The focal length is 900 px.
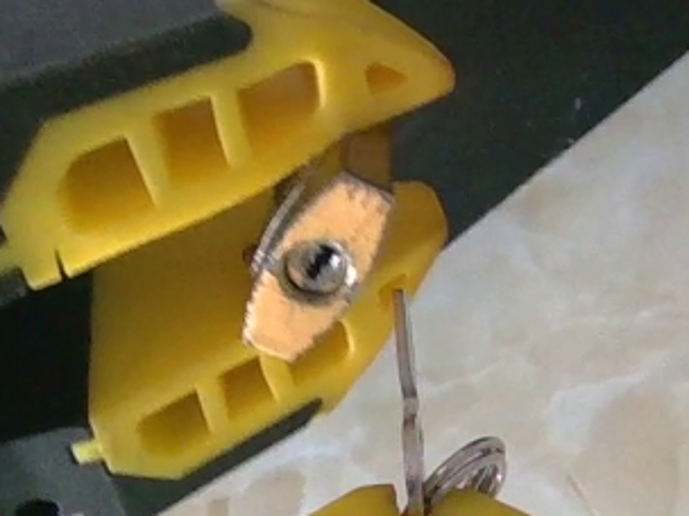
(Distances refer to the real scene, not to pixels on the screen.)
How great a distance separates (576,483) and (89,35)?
0.365 feet

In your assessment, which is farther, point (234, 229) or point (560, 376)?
point (560, 376)

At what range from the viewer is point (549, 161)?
0.201 meters

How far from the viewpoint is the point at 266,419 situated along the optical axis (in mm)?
138

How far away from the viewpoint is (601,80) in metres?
0.186

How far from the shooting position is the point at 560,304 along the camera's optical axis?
18.1cm

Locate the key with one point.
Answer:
(411, 440)

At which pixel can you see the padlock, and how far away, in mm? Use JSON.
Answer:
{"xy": [320, 270], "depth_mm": 123}

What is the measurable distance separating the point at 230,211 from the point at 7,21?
0.177ft

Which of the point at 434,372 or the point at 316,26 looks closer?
the point at 316,26

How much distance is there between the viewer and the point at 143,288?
0.455 ft

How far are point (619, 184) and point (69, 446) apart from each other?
12.0cm

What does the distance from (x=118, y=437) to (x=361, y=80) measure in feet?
0.190

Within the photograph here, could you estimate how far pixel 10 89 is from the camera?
0.092 metres

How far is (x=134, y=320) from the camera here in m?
0.134

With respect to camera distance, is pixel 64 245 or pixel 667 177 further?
pixel 667 177

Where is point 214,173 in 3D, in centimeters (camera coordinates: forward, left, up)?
(11.0, 1.6, 1.0)

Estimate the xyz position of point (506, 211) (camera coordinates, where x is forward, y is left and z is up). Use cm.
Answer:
(20.8, -3.8, 1.1)

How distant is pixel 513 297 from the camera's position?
0.632 feet
